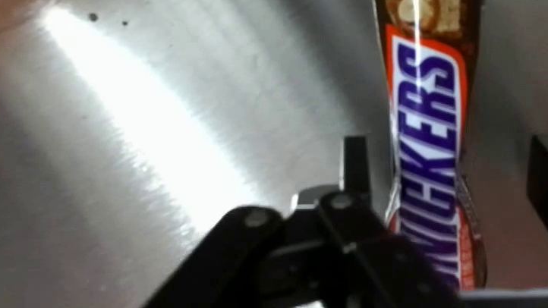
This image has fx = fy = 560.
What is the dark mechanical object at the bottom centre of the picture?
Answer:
A black gripper
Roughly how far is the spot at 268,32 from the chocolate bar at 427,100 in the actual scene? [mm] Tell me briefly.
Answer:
~59 mm
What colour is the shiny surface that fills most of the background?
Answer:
The shiny surface is silver-grey.
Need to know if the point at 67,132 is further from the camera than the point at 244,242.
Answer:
yes
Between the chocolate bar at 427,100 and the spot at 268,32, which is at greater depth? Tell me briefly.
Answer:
The spot at 268,32 sits farther back.
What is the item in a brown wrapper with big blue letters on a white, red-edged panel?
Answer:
A Snickers chocolate bar
